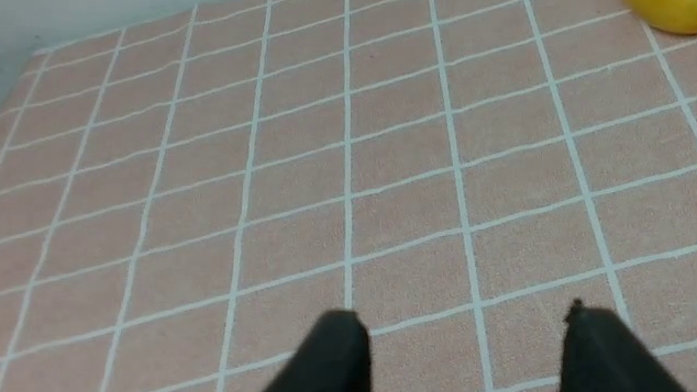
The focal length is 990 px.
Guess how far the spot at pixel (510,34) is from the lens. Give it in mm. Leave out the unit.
461
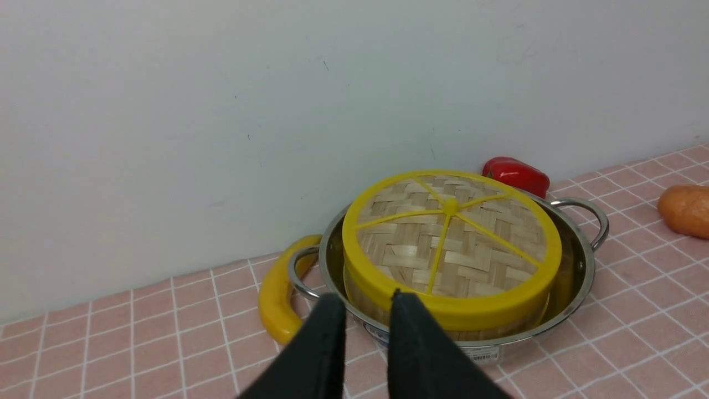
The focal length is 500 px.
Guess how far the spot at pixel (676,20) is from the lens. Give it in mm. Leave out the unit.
677
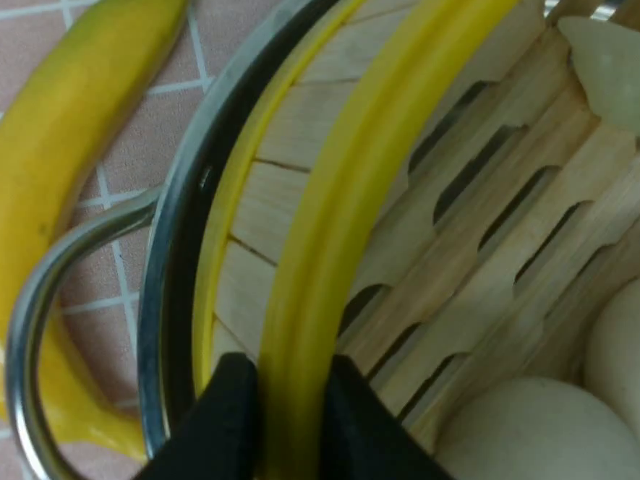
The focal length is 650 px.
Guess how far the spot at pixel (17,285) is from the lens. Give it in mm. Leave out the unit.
206
